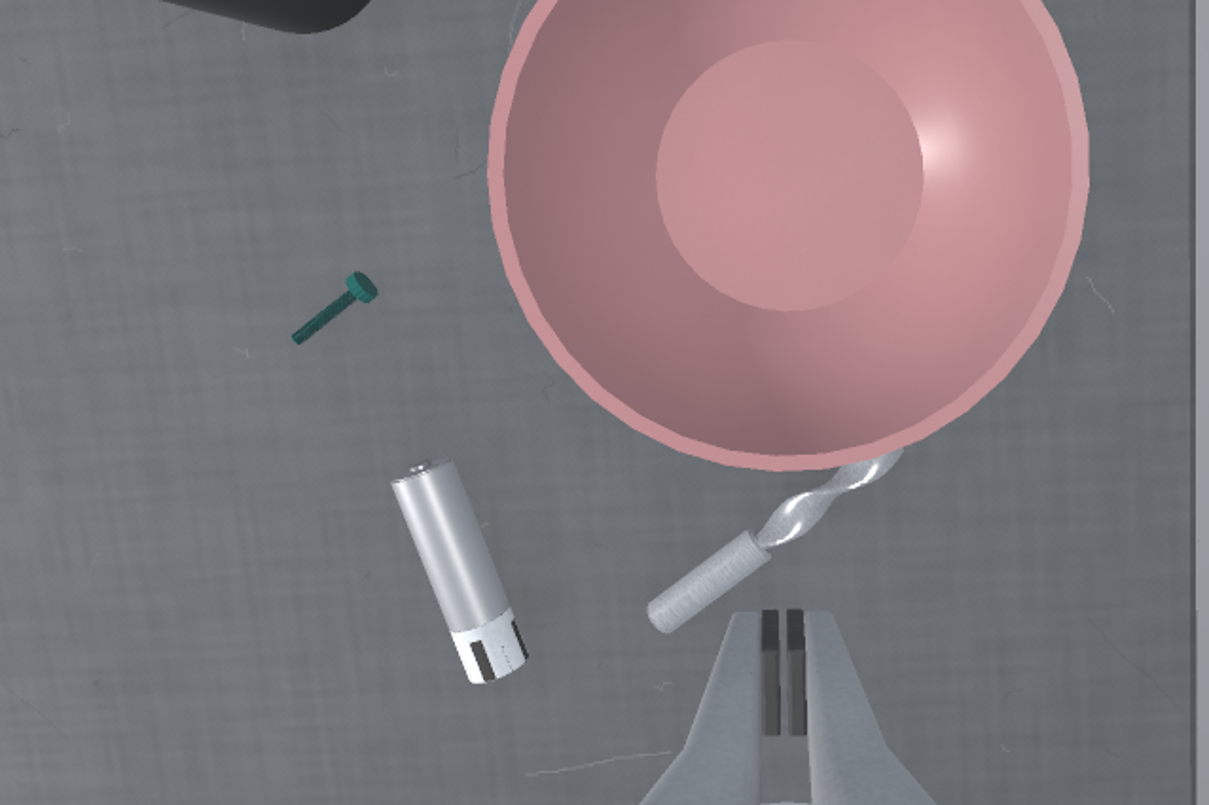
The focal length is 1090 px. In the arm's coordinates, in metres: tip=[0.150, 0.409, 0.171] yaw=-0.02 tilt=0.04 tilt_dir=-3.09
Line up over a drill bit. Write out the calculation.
Drill bit: at (758, 544)
Spot straight below the gripper: (796, 474)
Offset right in the picture ≈ -0.008 m
Offset up in the picture ≈ -0.013 m
Picture right, in the arm's axes = (cos(yaw), sin(yaw)) = (cos(-0.02), sin(-0.02)) = (1.000, -0.020)
Picture up, in the arm's axes = (-sin(yaw), cos(yaw)) = (0.020, 1.000)
Move = offset right × picture right + offset up × picture up = -0.008 × (1.000, -0.020) + (-0.013) × (0.020, 1.000) = (-0.008, -0.013) m
Goal = tip + move = (0.150, 0.409) + (-0.008, -0.013) = (0.142, 0.396) m
Length of the move = √((-0.008)² + (-0.013)²) = 0.015 m
Lined up before the move (within 0.02 m)? 0.015 < 0.02, so yes
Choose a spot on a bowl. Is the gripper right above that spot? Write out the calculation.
Bowl: at (789, 173)
Spot straight below the gripper: (796, 474)
Offset right in the picture ≈ 0.000 m
Offset up in the picture ≈ 0.068 m
Picture right, in the arm's axes = (cos(yaw), sin(yaw)) = (cos(-0.02), sin(-0.02)) = (1.000, -0.020)
Picture up, in the arm's axes = (-sin(yaw), cos(yaw)) = (0.020, 1.000)
Move = offset right × picture right + offset up × picture up = 0.000 × (1.000, -0.020) + 0.068 × (0.020, 1.000) = (0.001, 0.068) m
Goal = tip + move = (0.150, 0.409) + (0.001, 0.068) = (0.151, 0.477) m
Length of the move = √(0.001² + 0.068²) = 0.068 m
Lined up (within 0.02 m)? 0.068 ≥ 0.02, so no
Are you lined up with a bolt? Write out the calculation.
Bolt: at (355, 292)
Spot straight below the gripper: (796, 474)
Offset right in the picture ≈ -0.096 m
Offset up in the picture ≈ 0.044 m
Picture right, in the arm's axes = (cos(yaw), sin(yaw)) = (cos(-0.02), sin(-0.02)) = (1.000, -0.020)
Picture up, in the arm's axes = (-sin(yaw), cos(yaw)) = (0.020, 1.000)
Move = offset right × picture right + offset up × picture up = -0.096 × (1.000, -0.020) + 0.044 × (0.020, 1.000) = (-0.095, 0.046) m
Goal = tip + move = (0.150, 0.409) + (-0.095, 0.046) = (0.055, 0.455) m
Length of the move = √((-0.095)² + 0.046²) = 0.106 m
Lined up (within 0.02 m)? 0.106 ≥ 0.02, so no
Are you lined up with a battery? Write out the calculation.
Battery: at (461, 569)
Spot straight below the gripper: (796, 474)
Offset right in the picture ≈ -0.074 m
Offset up in the picture ≈ -0.016 m
Picture right, in the arm's axes = (cos(yaw), sin(yaw)) = (cos(-0.02), sin(-0.02)) = (1.000, -0.020)
Picture up, in the arm's axes = (-sin(yaw), cos(yaw)) = (0.020, 1.000)
Move = offset right × picture right + offset up × picture up = -0.074 × (1.000, -0.020) + (-0.016) × (0.020, 1.000) = (-0.074, -0.015) m
Goal = tip + move = (0.150, 0.409) + (-0.074, -0.015) = (0.076, 0.394) m
Length of the move = √((-0.074)² + (-0.015)²) = 0.076 m
Lined up (within 0.02 m)? 0.076 ≥ 0.02, so no
